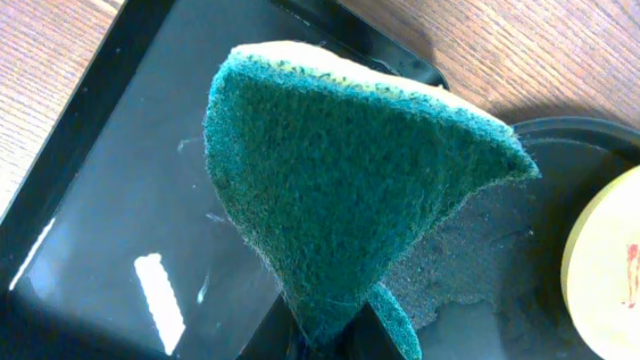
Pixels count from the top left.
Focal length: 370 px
Quick one: depth of the surface at (61, 66)? Use a full sentence.
The surface at (61, 66) has a depth from the camera of 21.9 cm.
Give me the range from the camera to the surface at (493, 320). Use a full sentence.
The z-distance from the camera to the surface at (493, 320) is 29.7 cm.
nearer the camera? the surface at (186, 117) or the surface at (422, 173)
Use a full sentence.
Of the surface at (186, 117) and the surface at (422, 173), the camera is closer to the surface at (422, 173).
